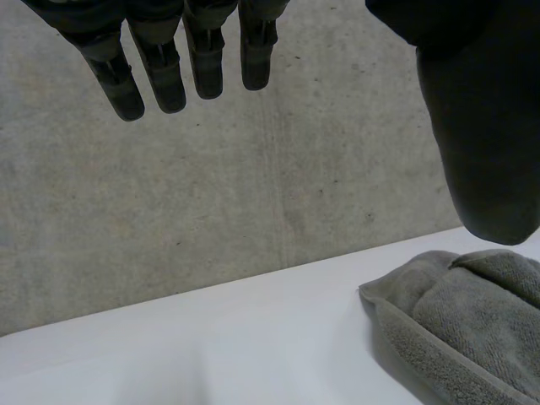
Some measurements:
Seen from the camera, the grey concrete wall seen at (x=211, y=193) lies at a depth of sixty-five centimetres.
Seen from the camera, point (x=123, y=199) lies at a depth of sixty centimetres.
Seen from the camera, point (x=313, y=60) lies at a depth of sixty-six centimetres.
